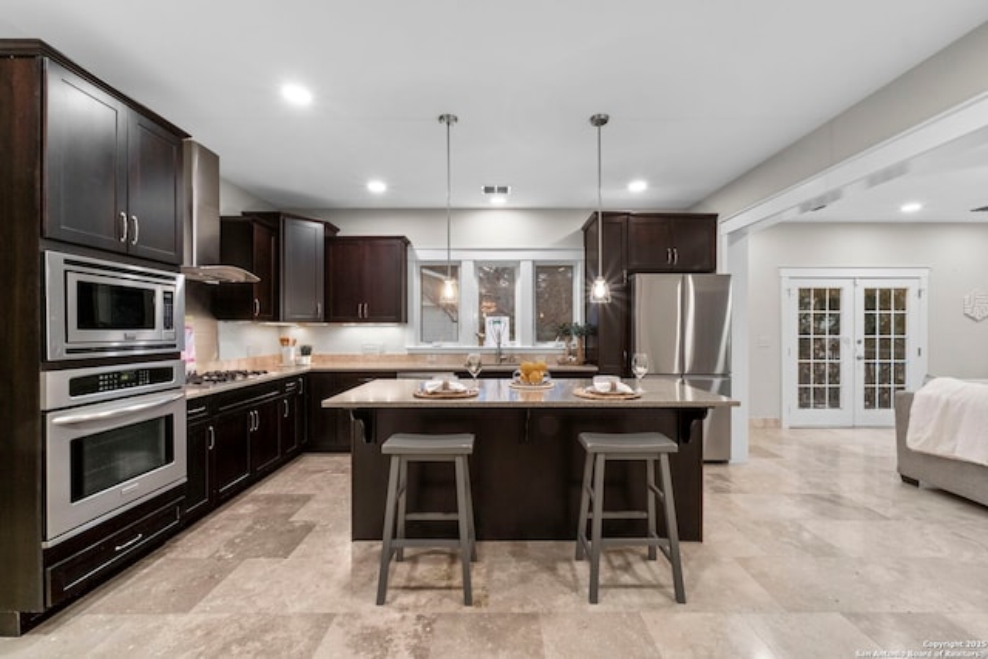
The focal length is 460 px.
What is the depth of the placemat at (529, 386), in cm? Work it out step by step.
Endpoints: (509, 385), (554, 385)
Physical span ≈ 28.1 cm
Apparent span = 554 - 509 = 45 px
Depth = focal length * physical span / apparent span = 460 * 28.1 / 45 = 287.2 cm
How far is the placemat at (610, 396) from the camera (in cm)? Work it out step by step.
Endpoints: (573, 392), (641, 397)
Physical span ≈ 36.7 cm
Apparent span = sqrt((641 - 573)^2 + (397 - 392)^2) = 68 px
Depth = focal length * physical span / apparent span = 460 * 36.7 / 68 = 248.3 cm
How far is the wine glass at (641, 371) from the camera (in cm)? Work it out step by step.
Endpoints: (639, 351), (639, 391)
Physical span ≈ 24.4 cm
Apparent span = 391 - 351 = 40 px
Depth = focal length * physical span / apparent span = 460 * 24.4 / 40 = 280.6 cm
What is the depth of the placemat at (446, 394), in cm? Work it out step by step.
Endpoints: (413, 394), (478, 394)
Physical span ≈ 34.6 cm
Apparent span = 478 - 413 = 65 px
Depth = focal length * physical span / apparent span = 460 * 34.6 / 65 = 244.9 cm
